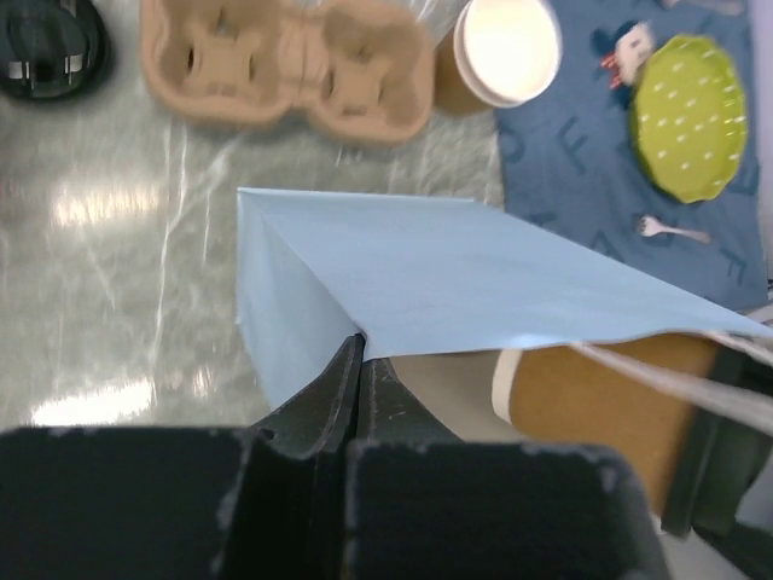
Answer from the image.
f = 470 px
- side shift to align with the black lid near [54, 41]: 22.3 cm to the left.
- tool tip to the brown pulp cup carrier near [350, 63]: 32.4 cm.
- remaining stroke from the gripper tips to the black lid near [54, 41]: 25.2 cm.
- gap fingertips the paper cup near [500, 53]: 30.6 cm.
